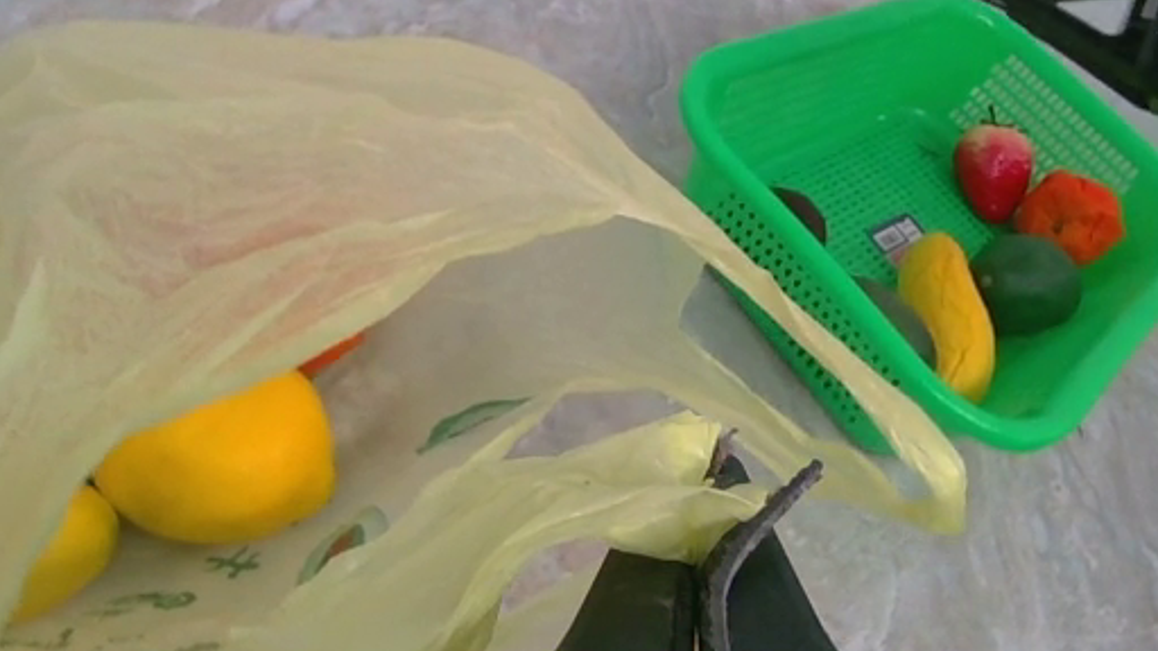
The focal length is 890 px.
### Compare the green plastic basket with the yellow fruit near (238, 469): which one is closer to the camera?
the yellow fruit

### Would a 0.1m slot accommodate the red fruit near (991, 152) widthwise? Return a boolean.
true

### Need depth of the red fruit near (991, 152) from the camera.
roughly 0.647m

